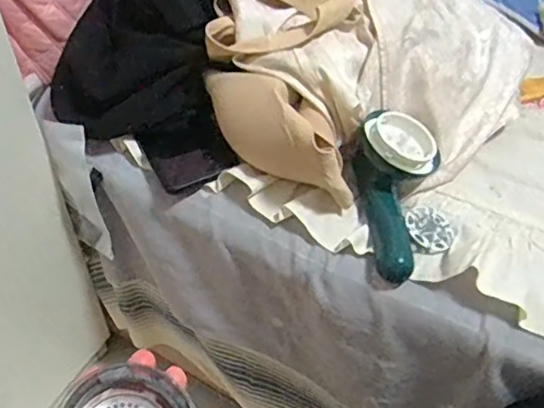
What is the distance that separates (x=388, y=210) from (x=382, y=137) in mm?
63

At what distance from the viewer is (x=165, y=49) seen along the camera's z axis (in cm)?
59.9

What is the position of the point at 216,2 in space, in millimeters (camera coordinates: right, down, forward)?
(-59, -206, 629)

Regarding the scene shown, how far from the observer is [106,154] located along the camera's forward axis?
0.59m

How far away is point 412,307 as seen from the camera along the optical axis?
0.51m

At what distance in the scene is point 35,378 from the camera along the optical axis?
0.71 metres

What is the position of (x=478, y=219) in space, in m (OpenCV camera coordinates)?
(0.181, 0.015, 0.550)

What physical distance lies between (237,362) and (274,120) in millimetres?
316

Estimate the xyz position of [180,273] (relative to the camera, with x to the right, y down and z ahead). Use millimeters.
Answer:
(-95, 72, 613)

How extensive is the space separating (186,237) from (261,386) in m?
0.23

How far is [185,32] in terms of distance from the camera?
1.993 feet

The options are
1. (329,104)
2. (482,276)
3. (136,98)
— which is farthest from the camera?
(136,98)

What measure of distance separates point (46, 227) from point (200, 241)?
0.20 metres

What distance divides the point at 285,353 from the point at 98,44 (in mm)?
373

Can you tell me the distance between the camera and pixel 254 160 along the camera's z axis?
553 millimetres

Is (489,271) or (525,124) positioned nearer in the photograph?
(489,271)

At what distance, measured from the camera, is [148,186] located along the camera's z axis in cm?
58.6

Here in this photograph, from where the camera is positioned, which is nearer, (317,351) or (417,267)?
(417,267)

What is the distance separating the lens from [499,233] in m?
0.54

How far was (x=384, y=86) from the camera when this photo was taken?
566 millimetres

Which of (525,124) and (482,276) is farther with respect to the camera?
(525,124)

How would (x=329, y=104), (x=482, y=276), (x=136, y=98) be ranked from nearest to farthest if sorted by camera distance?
(x=482, y=276), (x=329, y=104), (x=136, y=98)

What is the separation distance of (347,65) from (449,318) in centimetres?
23.5
